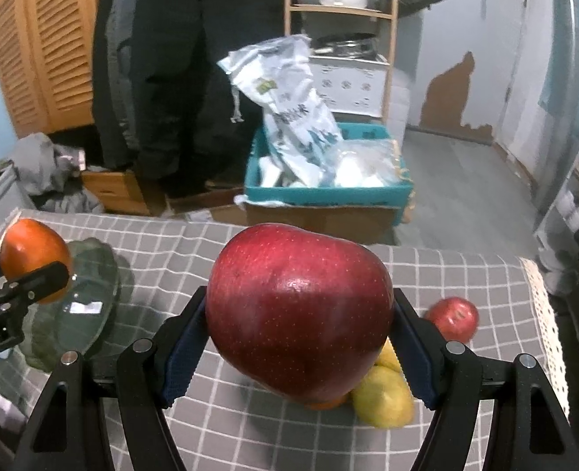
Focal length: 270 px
Estimate the distance from the camera to the spot at (x=106, y=84). Say it as you would aloud.

twenty inches

how far away is the big red apple at (x=300, y=312) from the bowl at (x=85, y=307)
Say it as you would aloud.

seventeen inches

In three-dimensional space, how far apart are the spot at (x=103, y=101) and the spot at (x=466, y=310)? Say it as you would aloud.

thirty-five inches

depth of the big red apple at (x=300, y=312)
Say it as you would aloud.

three inches

Say the depth of the bowl at (x=85, y=307). Say it as you would aloud.

thirteen inches

Estimate, in the real 3D scene, the distance from the spot at (x=203, y=438) to the spot at (x=344, y=296). Say it as you would aloud.

eleven inches

Using depth, how far is the spot at (x=459, y=173) from the spot at (x=167, y=69)? Say it as you would aloud.

fifty-two inches

